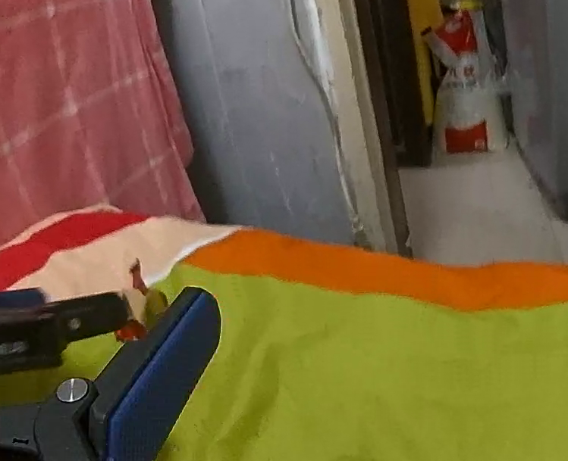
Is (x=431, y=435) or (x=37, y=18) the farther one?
(x=37, y=18)

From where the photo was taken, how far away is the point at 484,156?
141.9cm

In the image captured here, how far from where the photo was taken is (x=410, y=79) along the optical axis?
1358mm

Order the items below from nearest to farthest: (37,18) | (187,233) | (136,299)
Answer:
(136,299), (187,233), (37,18)

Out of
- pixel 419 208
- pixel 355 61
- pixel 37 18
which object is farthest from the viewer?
pixel 419 208

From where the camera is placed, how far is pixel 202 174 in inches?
29.90

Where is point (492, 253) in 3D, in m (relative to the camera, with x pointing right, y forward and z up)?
(0.481, 1.013, -0.062)

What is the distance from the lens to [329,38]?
590mm

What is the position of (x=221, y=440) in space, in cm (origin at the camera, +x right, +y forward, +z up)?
(-3.4, 20.3, -9.8)

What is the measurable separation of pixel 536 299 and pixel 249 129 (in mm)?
537

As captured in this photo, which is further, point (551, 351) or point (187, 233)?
point (187, 233)

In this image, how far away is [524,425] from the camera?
0.17 metres

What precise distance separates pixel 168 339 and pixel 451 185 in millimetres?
1343

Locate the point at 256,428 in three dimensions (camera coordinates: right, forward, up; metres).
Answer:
(-0.017, 0.208, -0.093)

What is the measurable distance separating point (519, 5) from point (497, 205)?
54.3 cm

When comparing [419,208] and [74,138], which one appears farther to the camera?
[419,208]

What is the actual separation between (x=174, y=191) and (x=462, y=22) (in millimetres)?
1154

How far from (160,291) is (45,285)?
0.311 feet

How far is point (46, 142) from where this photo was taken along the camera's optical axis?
1.395 ft

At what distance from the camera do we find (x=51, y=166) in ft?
1.42

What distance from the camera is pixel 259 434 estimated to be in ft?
0.67

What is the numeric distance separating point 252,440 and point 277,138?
538 millimetres

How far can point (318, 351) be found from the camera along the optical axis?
0.24 m
